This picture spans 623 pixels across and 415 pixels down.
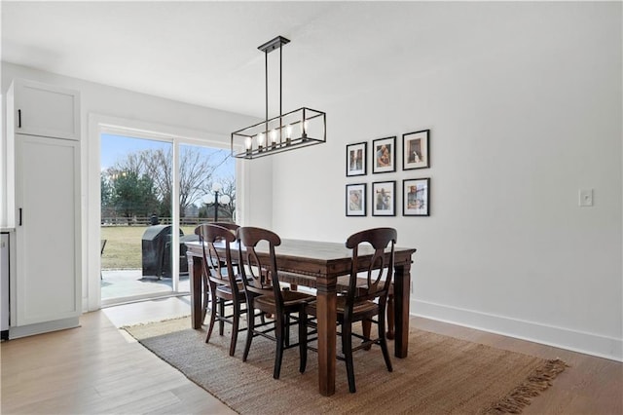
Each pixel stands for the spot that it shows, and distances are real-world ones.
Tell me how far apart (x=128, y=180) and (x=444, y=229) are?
353 cm

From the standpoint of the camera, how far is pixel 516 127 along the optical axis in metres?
3.21

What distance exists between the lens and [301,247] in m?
2.88

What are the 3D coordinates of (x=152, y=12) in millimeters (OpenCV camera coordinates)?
(-1085, -1331, 2602)

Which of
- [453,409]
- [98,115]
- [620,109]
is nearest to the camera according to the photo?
[453,409]

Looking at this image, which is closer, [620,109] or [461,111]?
[620,109]

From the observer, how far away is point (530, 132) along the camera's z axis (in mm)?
3135

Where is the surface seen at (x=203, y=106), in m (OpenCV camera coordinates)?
(-1.38, -1.30, 4.91)

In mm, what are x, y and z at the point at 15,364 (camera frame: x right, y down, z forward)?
(-1956, 1037, 2518)

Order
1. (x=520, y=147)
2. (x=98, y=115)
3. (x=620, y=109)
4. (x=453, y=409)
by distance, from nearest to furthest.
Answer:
(x=453, y=409) < (x=620, y=109) < (x=520, y=147) < (x=98, y=115)

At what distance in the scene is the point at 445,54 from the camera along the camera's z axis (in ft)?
10.9

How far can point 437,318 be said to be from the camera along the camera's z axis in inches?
146

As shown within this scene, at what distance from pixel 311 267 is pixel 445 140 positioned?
2196 mm

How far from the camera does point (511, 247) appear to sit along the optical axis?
127 inches

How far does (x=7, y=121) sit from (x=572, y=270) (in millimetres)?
4894

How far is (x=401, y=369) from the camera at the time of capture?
8.07ft

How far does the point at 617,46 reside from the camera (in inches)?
107

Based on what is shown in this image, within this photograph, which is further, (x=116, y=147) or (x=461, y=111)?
(x=116, y=147)

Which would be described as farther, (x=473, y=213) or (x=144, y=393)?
(x=473, y=213)

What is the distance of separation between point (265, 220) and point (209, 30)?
3112 mm

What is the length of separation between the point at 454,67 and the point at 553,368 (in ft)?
8.61

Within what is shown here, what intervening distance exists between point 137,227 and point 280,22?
2930 millimetres

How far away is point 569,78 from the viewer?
2934 mm
